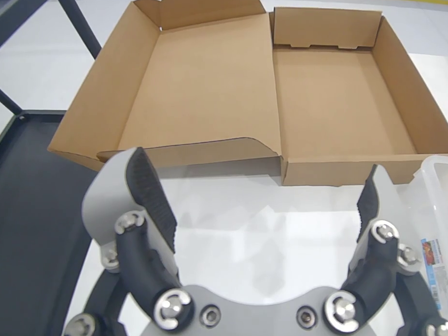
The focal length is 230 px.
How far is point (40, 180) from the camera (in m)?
0.321
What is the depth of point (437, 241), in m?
0.185
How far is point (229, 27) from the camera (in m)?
0.394
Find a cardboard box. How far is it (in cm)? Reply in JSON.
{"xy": [184, 81], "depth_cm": 34.4}
